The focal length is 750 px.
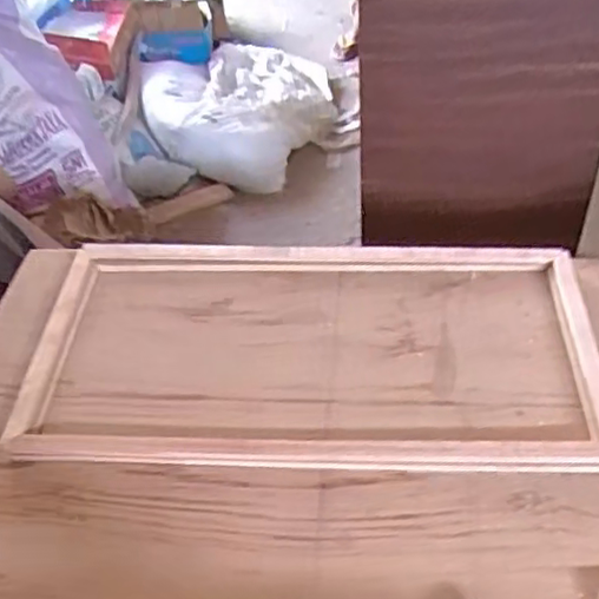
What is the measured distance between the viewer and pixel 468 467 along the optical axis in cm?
71.6

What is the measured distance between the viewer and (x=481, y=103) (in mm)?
1353

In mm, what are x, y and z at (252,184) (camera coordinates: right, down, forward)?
(-125, -309, 2079)

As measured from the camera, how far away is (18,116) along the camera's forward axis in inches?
70.35

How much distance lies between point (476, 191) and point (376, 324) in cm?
71.5

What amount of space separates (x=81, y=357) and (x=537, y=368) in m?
0.50

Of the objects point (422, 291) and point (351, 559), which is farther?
point (422, 291)

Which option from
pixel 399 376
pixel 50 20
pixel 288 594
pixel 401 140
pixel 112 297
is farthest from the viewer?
pixel 50 20

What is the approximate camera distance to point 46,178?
1.85 metres

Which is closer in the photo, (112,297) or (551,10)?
(112,297)

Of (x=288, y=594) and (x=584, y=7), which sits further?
(x=584, y=7)

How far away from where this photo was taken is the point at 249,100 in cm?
208.9

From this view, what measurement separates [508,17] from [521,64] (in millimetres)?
84

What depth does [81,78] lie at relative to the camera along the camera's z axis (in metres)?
1.95

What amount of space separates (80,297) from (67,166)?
102.6cm

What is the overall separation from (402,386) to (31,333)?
16.87 inches

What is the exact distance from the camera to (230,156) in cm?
206.2

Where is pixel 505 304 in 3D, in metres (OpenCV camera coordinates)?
(0.239, 0.007, 0.872)

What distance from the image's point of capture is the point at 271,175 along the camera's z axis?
208.0cm

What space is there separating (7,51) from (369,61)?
2.994 ft

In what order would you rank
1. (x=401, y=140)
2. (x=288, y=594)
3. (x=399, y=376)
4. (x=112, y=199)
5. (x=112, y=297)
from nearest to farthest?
(x=288, y=594) < (x=399, y=376) < (x=112, y=297) < (x=401, y=140) < (x=112, y=199)

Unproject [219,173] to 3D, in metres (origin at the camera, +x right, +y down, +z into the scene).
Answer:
(-0.211, -0.332, 2.050)

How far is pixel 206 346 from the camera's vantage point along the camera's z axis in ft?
2.82
